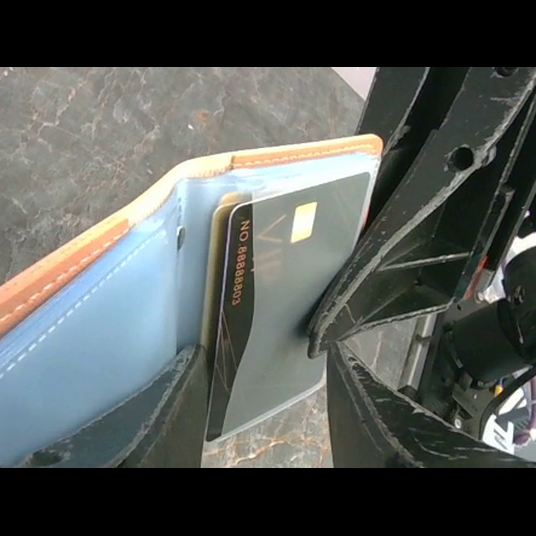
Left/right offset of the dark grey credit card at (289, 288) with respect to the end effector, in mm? right 7
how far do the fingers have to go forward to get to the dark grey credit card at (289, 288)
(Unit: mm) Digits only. 18
